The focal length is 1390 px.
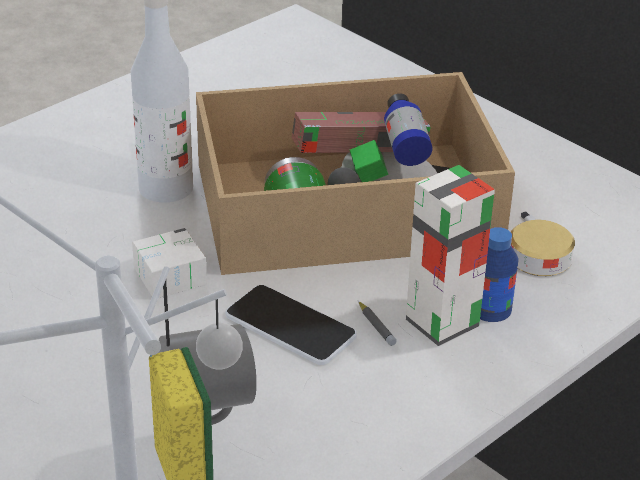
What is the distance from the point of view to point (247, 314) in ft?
5.609

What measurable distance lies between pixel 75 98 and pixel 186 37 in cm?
206.0

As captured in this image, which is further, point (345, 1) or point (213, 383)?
point (345, 1)

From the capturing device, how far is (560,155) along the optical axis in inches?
79.88

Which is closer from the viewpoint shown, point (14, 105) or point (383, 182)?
point (383, 182)

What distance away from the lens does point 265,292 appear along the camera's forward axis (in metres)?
1.745

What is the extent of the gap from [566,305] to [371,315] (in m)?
0.250

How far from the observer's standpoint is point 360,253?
1.806 metres

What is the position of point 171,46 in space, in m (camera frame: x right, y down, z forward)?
(-0.193, -0.251, 1.802)

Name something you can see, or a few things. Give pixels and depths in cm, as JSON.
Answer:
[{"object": "cube", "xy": [368, 162], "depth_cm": 186.5}, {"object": "can", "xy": [542, 247], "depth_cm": 178.8}]

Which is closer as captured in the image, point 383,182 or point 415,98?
point 383,182

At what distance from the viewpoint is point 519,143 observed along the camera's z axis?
6.736ft

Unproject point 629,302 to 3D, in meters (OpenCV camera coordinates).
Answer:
(0.391, 0.079, 1.756)

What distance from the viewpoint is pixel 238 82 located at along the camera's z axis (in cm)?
218.1

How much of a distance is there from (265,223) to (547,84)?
679 mm

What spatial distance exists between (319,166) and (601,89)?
0.479 m

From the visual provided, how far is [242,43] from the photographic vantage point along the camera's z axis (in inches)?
89.91

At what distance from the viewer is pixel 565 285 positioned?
1.782m
